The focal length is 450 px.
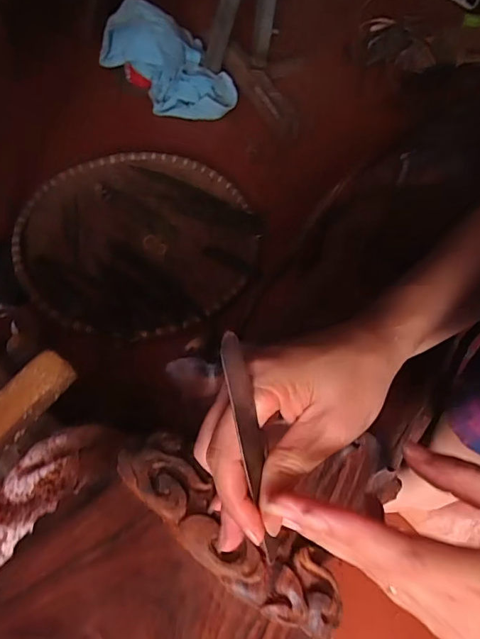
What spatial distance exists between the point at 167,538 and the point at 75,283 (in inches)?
17.63

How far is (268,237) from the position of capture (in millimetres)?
656

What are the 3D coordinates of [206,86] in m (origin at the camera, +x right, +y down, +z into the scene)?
(-0.061, -0.429, 0.828)

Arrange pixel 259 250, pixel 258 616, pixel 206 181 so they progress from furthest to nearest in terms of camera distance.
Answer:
pixel 206 181 → pixel 259 250 → pixel 258 616

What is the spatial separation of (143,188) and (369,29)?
589 millimetres

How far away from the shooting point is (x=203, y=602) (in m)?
0.245

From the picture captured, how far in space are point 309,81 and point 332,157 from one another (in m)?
0.254

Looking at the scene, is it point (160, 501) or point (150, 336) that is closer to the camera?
point (160, 501)

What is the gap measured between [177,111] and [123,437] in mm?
645

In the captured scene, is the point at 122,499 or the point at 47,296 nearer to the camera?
the point at 122,499

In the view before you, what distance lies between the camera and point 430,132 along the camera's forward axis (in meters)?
0.553

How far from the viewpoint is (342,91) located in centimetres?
88.8

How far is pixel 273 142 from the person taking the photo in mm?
793

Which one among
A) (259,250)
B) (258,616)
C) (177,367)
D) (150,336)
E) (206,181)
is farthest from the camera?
(206,181)

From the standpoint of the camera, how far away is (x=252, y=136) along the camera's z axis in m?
0.800

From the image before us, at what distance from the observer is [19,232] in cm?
63.4

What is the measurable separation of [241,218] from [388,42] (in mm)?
511

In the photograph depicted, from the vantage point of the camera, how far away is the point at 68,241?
0.655m

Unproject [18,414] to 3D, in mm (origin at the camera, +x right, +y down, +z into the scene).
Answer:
(-185, 80, 373)

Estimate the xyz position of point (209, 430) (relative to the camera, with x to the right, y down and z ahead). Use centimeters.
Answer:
(-1.5, 5.5, 22.1)

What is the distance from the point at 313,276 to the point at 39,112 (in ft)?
3.055

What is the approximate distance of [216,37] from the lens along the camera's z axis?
2.642 feet

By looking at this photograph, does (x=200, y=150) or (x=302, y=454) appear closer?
(x=302, y=454)
